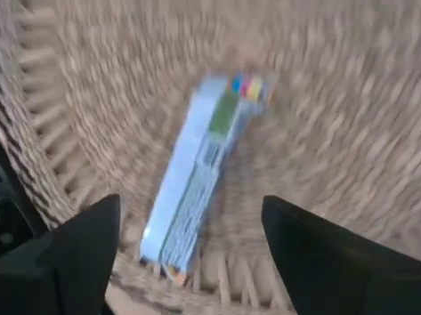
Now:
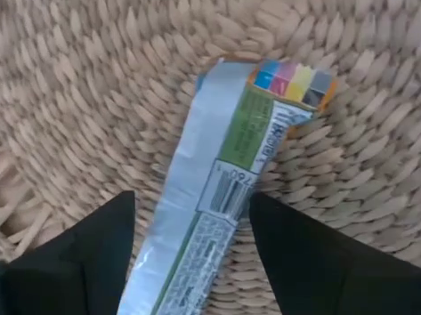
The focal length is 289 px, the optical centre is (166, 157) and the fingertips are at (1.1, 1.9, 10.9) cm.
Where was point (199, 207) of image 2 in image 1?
[197, 161]
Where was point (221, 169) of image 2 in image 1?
[209, 138]
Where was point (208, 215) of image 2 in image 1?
[202, 168]
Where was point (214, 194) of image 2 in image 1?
[205, 154]
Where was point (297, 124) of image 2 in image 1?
[255, 114]
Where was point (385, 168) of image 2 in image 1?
[313, 144]
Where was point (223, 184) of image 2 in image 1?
[211, 147]
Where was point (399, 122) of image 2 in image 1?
[319, 115]
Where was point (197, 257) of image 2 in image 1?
[195, 197]
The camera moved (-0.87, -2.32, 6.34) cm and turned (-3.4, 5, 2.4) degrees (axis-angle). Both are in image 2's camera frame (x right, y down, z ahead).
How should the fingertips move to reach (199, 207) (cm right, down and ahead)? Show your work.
Match in image 1: (197, 161)
Lens distortion: small
Corrected for the turn = (197, 161) rotated by (3.4, -5, -2.4) degrees = (171, 143)
Disparity in y = 143 − 207 = -64 px
Pixels from centre = 143 − 157 = -14 px
Depth = (focal length × move down − pixels from centre × move ahead) ÷ disparity = (289 × (-2.32) − (-14) × 6.34) ÷ (-64) = (-670.48 − (-88.76)) ÷ (-64) = -581.72 ÷ (-64) = 9.1 cm
Right of the camera = (x − centre x) × depth ÷ focal length = (199 − 166) × 9.1 ÷ 289 = 1.0 cm
Down from the camera = (y − centre y) × depth ÷ focal length = (207 − 157) × 9.1 ÷ 289 = 1.6 cm
From the fingertips = (right, down, depth) − fingertips = (1.0, 1.6, 9.1) − (1.1, 1.9, 10.9) = (-0.1, -0.3, -1.8) cm
Between the fingers? yes
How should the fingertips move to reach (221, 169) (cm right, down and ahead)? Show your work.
Match in image 1: (209, 138)
Lens distortion: small
Corrected for the turn = (209, 138) rotated by (3.4, -5, -2.4) degrees = (182, 120)
Disparity in y = 120 − 169 = -49 px
Pixels from centre = 120 − 157 = -37 px
Depth = (focal length × move down − pixels from centre × move ahead) ÷ disparity = (289 × (-2.32) − (-37) × 6.34) ÷ (-49) = (-670.48 − (-234.58)) ÷ (-49) = -435.9 ÷ (-49) = 8.9 cm
Right of the camera = (x − centre x) × depth ÷ focal length = (221 − 166) × 8.9 ÷ 289 = 1.7 cm
Down from the camera = (y − centre y) × depth ÷ focal length = (169 − 157) × 8.9 ÷ 289 = 0.4 cm
From the fingertips = (right, down, depth) − fingertips = (1.7, 0.4, 8.9) − (1.1, 1.9, 10.9) = (0.6, -1.5, -2.0) cm
Between the fingers? no
